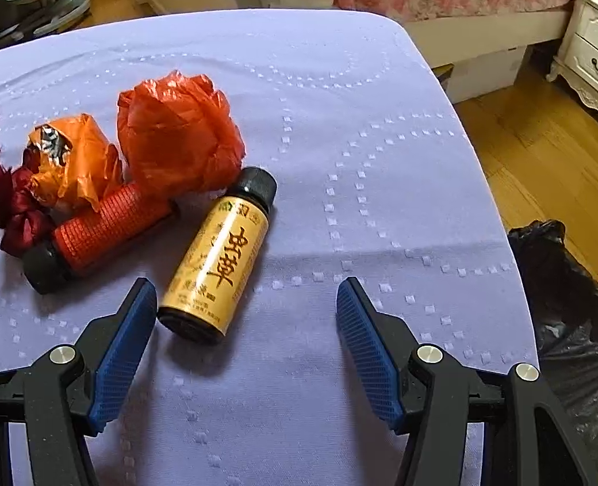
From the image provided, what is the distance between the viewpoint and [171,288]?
10.8 cm

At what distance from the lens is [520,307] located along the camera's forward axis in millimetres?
130

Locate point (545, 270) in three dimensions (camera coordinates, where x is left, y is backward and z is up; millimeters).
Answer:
(-259, -305, -37)

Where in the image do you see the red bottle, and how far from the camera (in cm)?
(100,237), 12.2 cm

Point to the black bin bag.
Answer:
(563, 326)

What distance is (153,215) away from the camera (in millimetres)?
130

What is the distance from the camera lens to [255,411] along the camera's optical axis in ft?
0.359

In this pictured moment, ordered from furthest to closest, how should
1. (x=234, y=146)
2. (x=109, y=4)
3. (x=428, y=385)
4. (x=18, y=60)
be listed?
(x=109, y=4) → (x=18, y=60) → (x=234, y=146) → (x=428, y=385)

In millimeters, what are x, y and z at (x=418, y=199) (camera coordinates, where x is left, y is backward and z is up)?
(-56, -159, 19)

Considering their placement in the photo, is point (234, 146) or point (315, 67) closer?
point (234, 146)

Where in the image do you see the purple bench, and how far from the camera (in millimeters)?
(362, 125), 185 millimeters

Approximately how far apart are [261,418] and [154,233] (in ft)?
0.288

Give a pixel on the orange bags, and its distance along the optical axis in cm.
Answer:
[178,133], 10.9 cm

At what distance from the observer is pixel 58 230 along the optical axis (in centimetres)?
11.8

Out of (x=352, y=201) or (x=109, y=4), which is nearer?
(x=352, y=201)

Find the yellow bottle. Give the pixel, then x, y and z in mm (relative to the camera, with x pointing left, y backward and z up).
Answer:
(215, 263), at (26, -112, -7)

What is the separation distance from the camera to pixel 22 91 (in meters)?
0.207

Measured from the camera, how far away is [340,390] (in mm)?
114

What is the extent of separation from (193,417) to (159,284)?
54 millimetres

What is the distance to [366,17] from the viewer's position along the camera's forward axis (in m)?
0.270

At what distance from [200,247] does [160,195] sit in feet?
0.088

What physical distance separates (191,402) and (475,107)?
1415 mm
